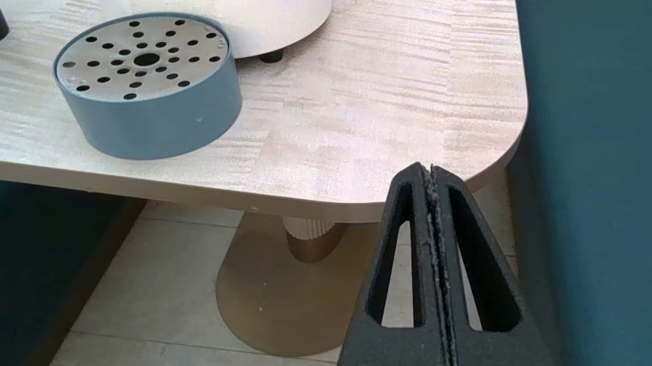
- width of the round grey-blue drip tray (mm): 109
